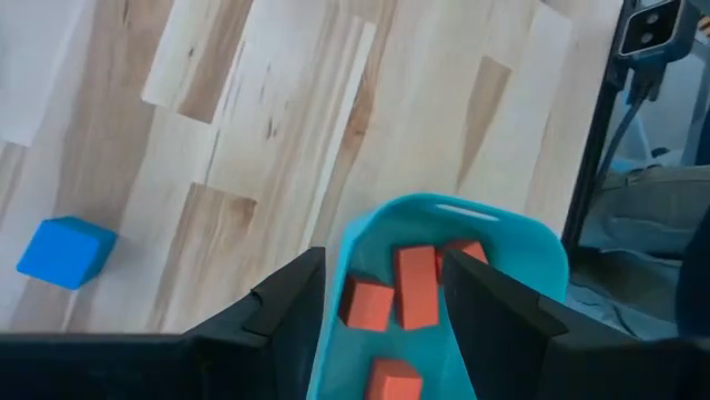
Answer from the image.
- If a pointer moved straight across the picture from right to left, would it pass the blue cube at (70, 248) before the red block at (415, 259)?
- No
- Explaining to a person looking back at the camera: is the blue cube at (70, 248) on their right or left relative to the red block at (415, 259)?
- Right
